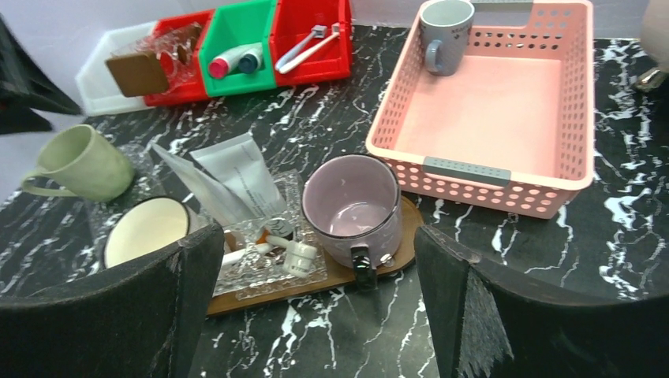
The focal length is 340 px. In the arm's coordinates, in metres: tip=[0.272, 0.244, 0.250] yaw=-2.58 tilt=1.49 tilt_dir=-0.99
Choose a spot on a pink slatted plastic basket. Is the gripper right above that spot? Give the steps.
Pink slatted plastic basket: at (505, 94)
Spot straight below the gripper: (380, 344)
Offset right in the picture: about 0.202 m
Offset up in the picture: about 0.308 m
Picture right, in the arm's axes = (cos(yaw), sin(yaw)) = (cos(-2.58), sin(-2.58)) = (-0.846, -0.533)
Picture up, in the arm's axes = (-sin(yaw), cos(yaw)) = (0.533, -0.846)
Move = offset right * picture right + offset up * picture up = 0.202 * (-0.846, -0.533) + 0.308 * (0.533, -0.846) = (-0.007, -0.368) m
New position = tip + move = (0.272, 0.244) + (-0.007, -0.368) = (0.265, -0.124) m
Distance to move = sqrt((-0.007)^2 + (-0.368)^2) = 0.368 m
Lined up (within 0.02 m)? 0.368 >= 0.02, so no
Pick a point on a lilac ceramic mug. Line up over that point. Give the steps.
Lilac ceramic mug: at (352, 205)
Spot straight below the gripper: (380, 344)
Offset right in the picture: about -0.013 m
Offset up in the picture: about 0.135 m
Picture right, in the arm's axes = (cos(yaw), sin(yaw)) = (cos(-2.58), sin(-2.58)) = (-0.846, -0.533)
Picture up, in the arm's axes = (-sin(yaw), cos(yaw)) = (0.533, -0.846)
Move = offset right * picture right + offset up * picture up = -0.013 * (-0.846, -0.533) + 0.135 * (0.533, -0.846) = (0.083, -0.107) m
New position = tip + move = (0.272, 0.244) + (0.083, -0.107) = (0.355, 0.137) m
Distance to move = sqrt(0.083^2 + (-0.107)^2) = 0.135 m
Already lined up (within 0.02 m)? 0.135 >= 0.02, so no
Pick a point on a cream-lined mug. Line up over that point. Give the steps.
Cream-lined mug: at (145, 228)
Spot straight below the gripper: (380, 344)
Offset right in the picture: about -0.202 m
Offset up in the picture: about 0.090 m
Picture right, in the arm's axes = (cos(yaw), sin(yaw)) = (cos(-2.58), sin(-2.58)) = (-0.846, -0.533)
Picture up, in the arm's axes = (-sin(yaw), cos(yaw)) = (0.533, -0.846)
Move = offset right * picture right + offset up * picture up = -0.202 * (-0.846, -0.533) + 0.090 * (0.533, -0.846) = (0.219, 0.032) m
New position = tip + move = (0.272, 0.244) + (0.219, 0.032) = (0.491, 0.276) m
Distance to move = sqrt(0.219^2 + 0.032^2) = 0.221 m
Already lined up (within 0.02 m)? 0.221 >= 0.02, so no
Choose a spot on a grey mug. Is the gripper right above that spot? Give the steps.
Grey mug: at (444, 32)
Spot straight below the gripper: (380, 344)
Offset right in the picture: about 0.127 m
Offset up in the picture: about 0.352 m
Picture right, in the arm's axes = (cos(yaw), sin(yaw)) = (cos(-2.58), sin(-2.58)) = (-0.846, -0.533)
Picture up, in the arm's axes = (-sin(yaw), cos(yaw)) = (0.533, -0.846)
Move = offset right * picture right + offset up * picture up = 0.127 * (-0.846, -0.533) + 0.352 * (0.533, -0.846) = (0.080, -0.365) m
New position = tip + move = (0.272, 0.244) + (0.080, -0.365) = (0.352, -0.121) m
Distance to move = sqrt(0.080^2 + (-0.365)^2) = 0.374 m
Lined up (within 0.02 m)? 0.374 >= 0.02, so no
